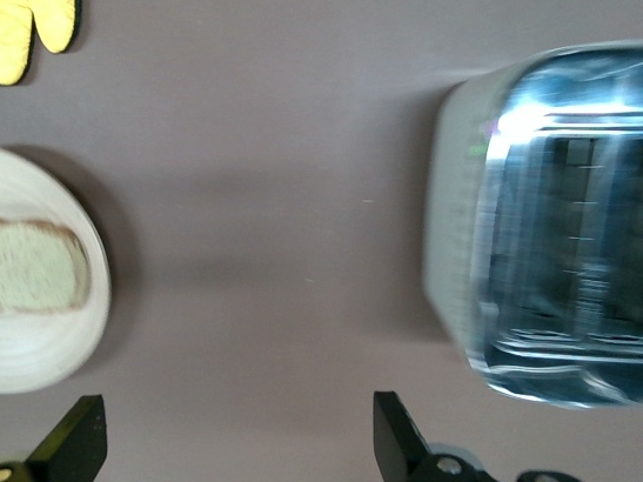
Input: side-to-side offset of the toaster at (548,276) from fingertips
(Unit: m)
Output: right 0.209 m
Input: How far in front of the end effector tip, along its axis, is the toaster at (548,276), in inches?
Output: 6.1 in
